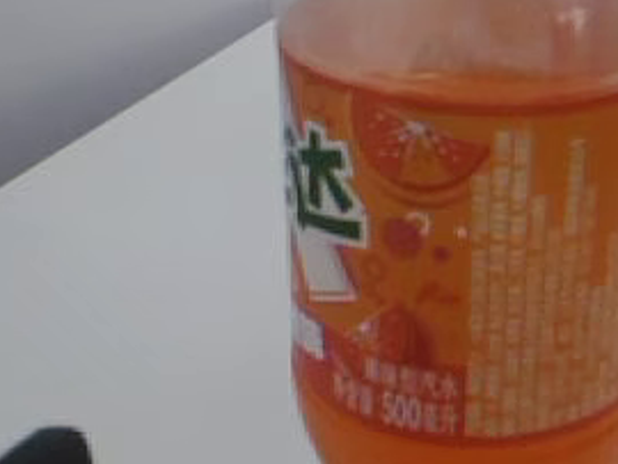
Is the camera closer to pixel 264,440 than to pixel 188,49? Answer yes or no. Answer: Yes
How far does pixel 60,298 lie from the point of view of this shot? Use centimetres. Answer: About 37.6 cm
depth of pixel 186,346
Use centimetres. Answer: About 35.0 cm
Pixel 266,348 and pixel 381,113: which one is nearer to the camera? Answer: Pixel 381,113
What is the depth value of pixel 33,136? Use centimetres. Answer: About 51.4 cm
